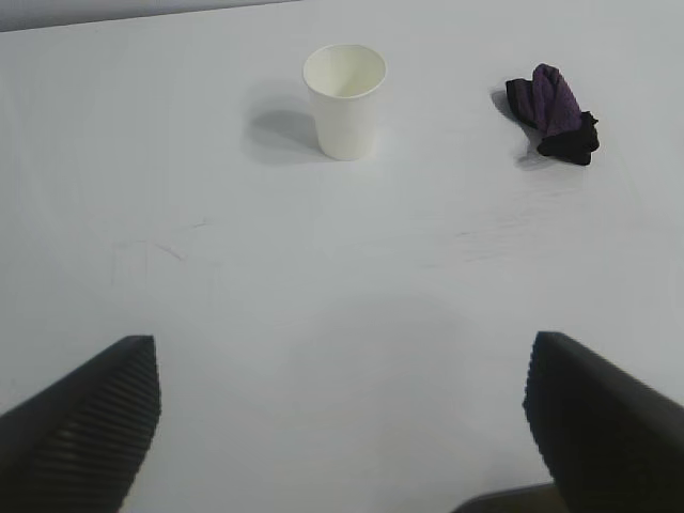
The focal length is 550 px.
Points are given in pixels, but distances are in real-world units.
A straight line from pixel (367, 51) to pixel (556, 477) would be 42 cm long.
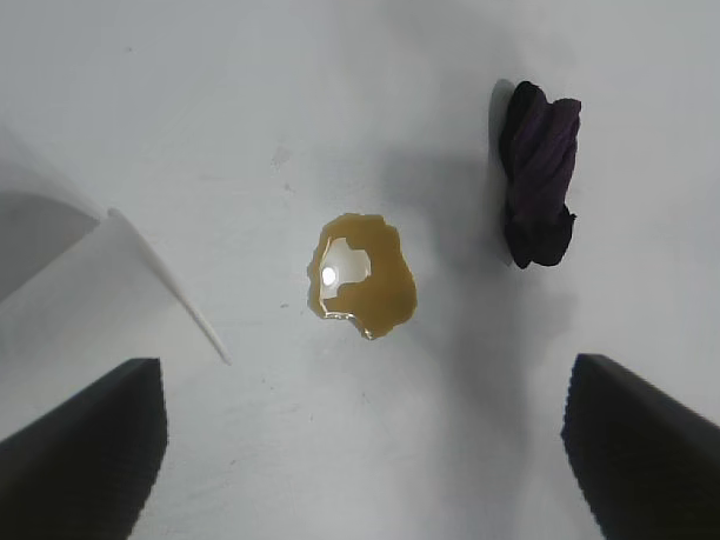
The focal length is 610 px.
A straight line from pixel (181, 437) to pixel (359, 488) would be 12 cm long.
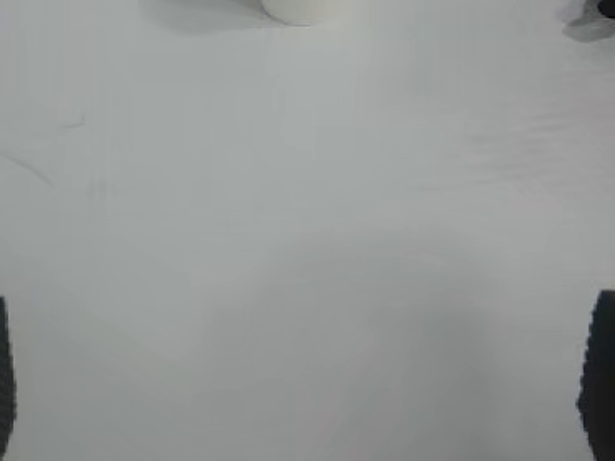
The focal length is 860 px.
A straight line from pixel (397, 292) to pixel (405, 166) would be 7 cm long.
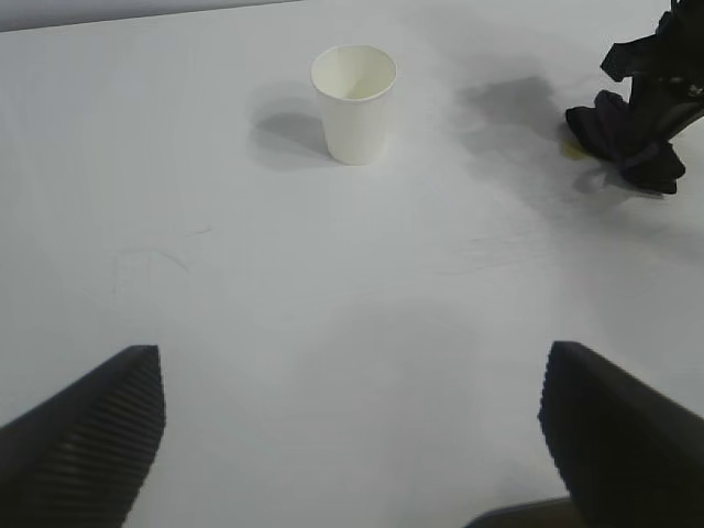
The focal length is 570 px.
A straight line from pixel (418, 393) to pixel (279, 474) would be 10 cm long.
